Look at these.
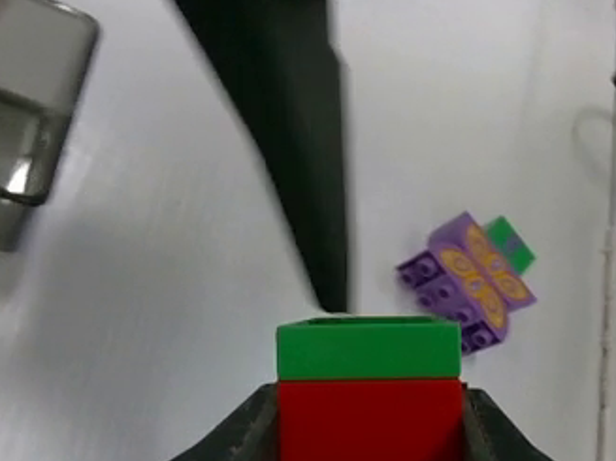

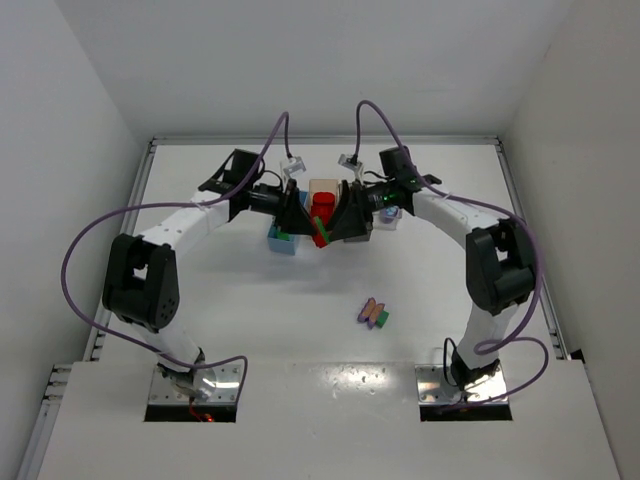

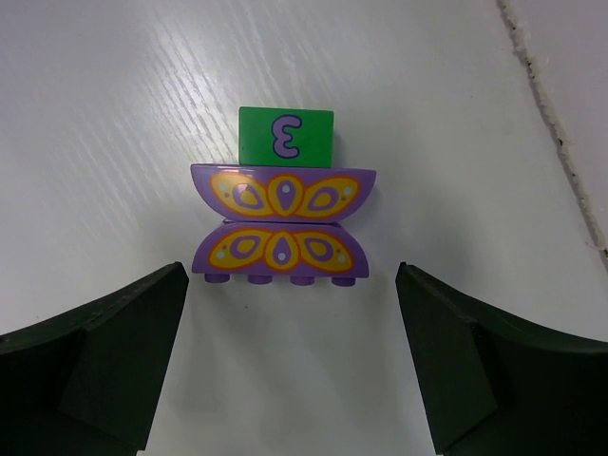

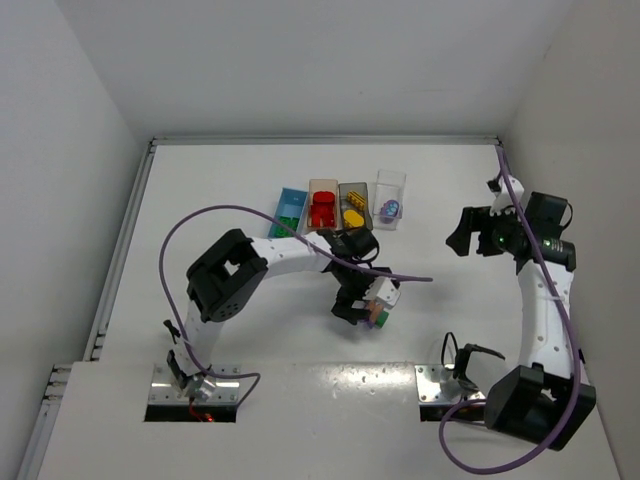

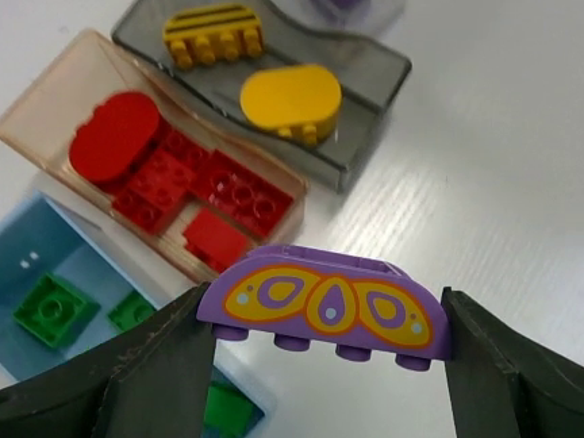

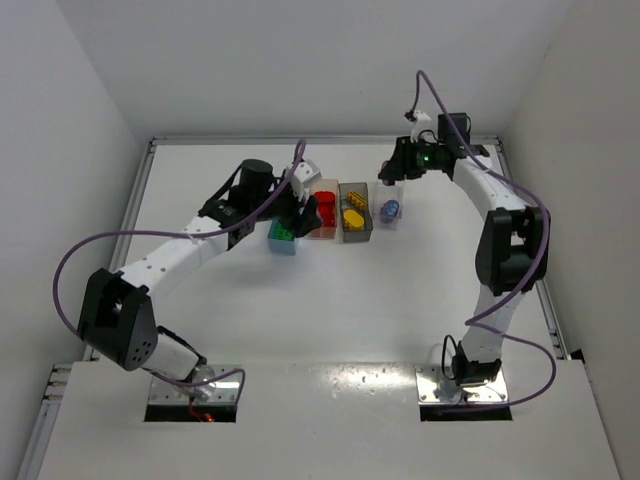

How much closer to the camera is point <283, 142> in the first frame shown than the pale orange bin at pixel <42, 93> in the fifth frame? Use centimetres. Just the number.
17.4
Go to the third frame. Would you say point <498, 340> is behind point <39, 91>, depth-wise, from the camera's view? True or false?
False
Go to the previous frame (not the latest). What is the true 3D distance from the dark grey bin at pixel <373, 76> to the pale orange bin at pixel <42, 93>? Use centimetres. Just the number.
20.7
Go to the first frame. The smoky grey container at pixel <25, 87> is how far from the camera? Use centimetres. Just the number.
34.2
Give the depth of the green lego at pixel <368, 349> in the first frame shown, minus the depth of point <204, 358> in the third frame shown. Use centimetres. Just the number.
-4.3
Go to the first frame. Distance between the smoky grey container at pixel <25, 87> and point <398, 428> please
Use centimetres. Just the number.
27.4
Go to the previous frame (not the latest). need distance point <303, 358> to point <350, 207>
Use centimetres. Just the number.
10.3
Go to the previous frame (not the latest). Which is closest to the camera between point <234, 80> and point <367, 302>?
point <367, 302>
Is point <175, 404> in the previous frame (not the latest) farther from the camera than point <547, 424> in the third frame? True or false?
True
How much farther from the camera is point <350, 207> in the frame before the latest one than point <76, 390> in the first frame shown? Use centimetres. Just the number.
5.0
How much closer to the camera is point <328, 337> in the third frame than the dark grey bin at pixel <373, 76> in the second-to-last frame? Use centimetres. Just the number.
20.3
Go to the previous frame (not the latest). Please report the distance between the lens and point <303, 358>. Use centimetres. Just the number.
33.1
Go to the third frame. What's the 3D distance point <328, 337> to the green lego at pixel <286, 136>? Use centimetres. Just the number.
9.4
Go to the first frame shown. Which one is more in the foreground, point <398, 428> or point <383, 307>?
point <398, 428>
